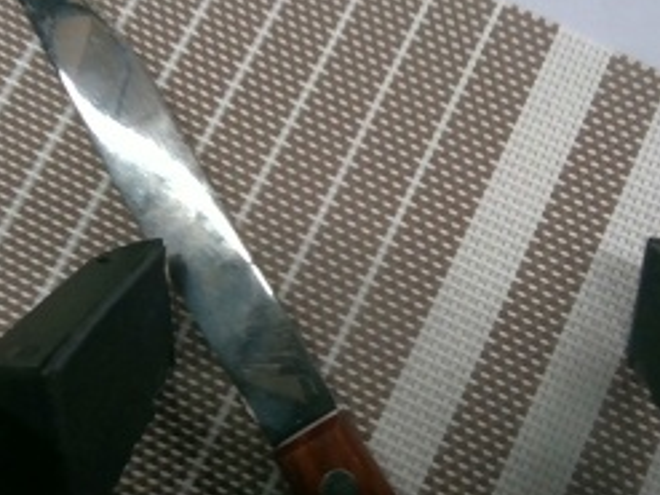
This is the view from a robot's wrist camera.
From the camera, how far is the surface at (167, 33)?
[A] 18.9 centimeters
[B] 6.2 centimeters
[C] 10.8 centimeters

[C]

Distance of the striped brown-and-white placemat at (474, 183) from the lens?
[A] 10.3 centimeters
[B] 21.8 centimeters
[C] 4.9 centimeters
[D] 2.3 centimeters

[A]

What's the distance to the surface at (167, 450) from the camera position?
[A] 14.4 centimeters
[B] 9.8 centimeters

[B]

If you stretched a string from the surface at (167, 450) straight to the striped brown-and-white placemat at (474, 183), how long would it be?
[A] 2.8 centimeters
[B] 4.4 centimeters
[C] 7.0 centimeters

[C]

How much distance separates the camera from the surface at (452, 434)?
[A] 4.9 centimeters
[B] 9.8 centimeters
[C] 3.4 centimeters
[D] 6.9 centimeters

[B]

